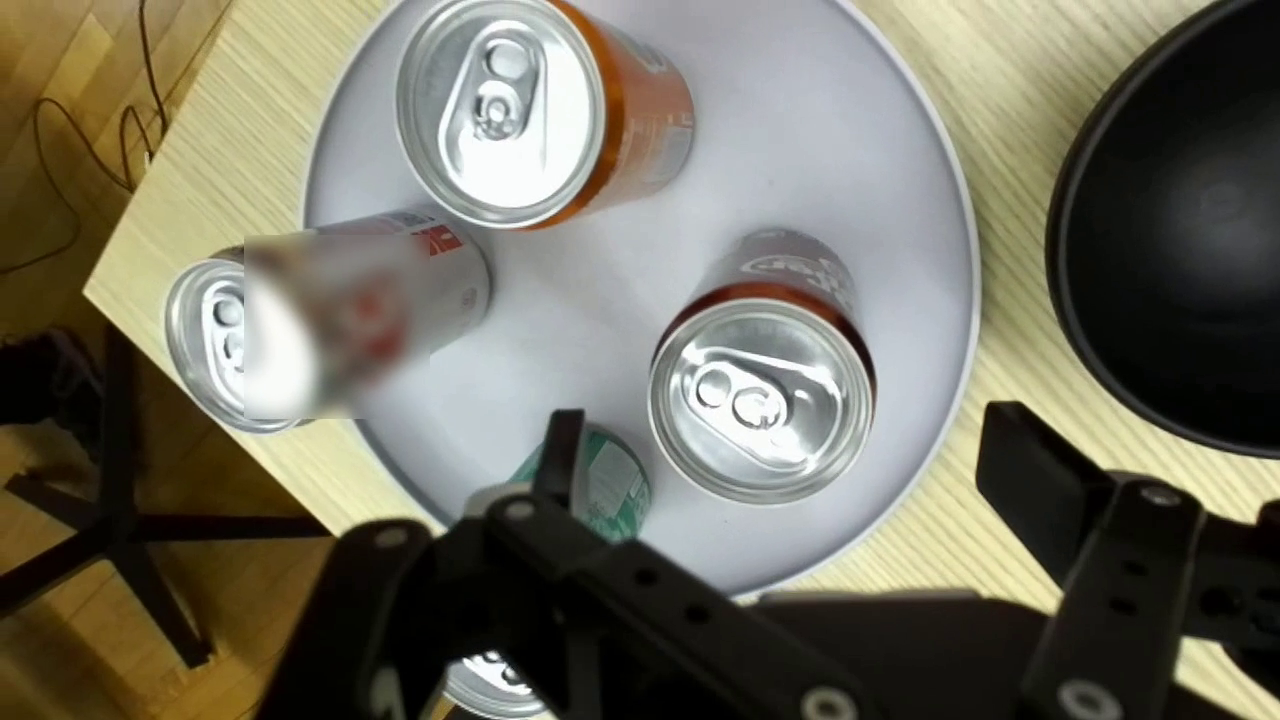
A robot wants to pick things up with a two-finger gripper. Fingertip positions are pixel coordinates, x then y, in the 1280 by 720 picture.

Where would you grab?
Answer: [[643, 317], [907, 416]]

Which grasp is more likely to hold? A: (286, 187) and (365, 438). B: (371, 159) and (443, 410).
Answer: A

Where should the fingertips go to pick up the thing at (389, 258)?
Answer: [[262, 205], [361, 433]]

